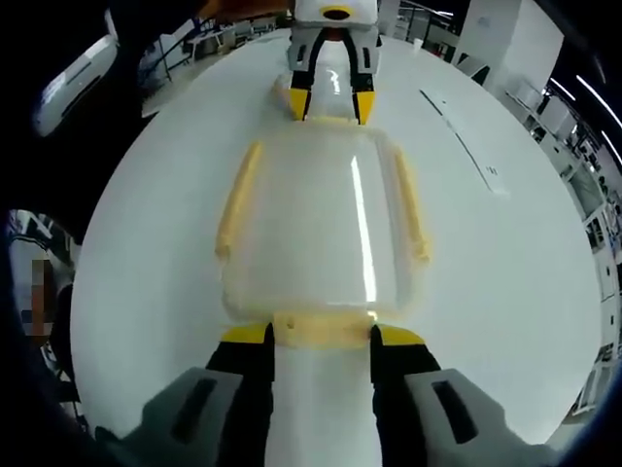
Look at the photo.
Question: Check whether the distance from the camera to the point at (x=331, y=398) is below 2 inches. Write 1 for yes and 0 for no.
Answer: 0

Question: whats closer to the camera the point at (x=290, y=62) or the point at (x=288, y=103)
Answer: The point at (x=290, y=62).

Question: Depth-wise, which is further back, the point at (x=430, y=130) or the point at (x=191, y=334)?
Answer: The point at (x=430, y=130).

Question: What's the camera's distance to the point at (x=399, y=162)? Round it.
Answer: Roughly 8 inches.

